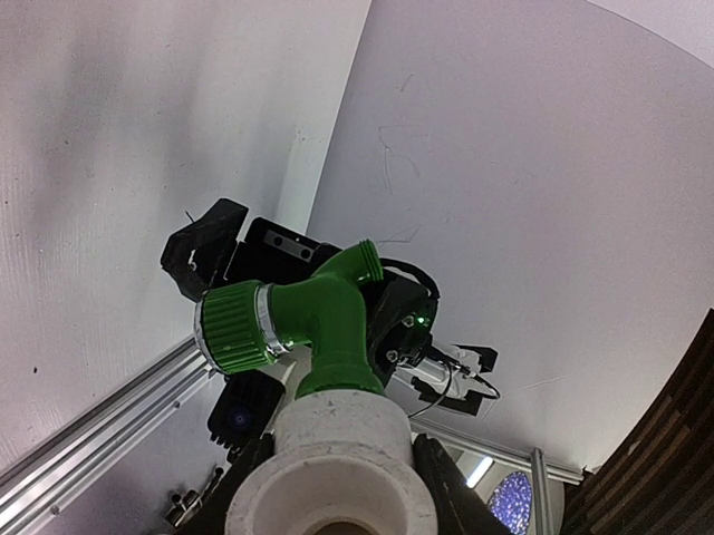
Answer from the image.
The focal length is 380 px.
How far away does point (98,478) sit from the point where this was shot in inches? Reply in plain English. Around 13.8 in.
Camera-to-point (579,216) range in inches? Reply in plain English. The camera is 26.3 in from point (579,216).
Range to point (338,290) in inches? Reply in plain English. The camera is 6.2 in from point (338,290).
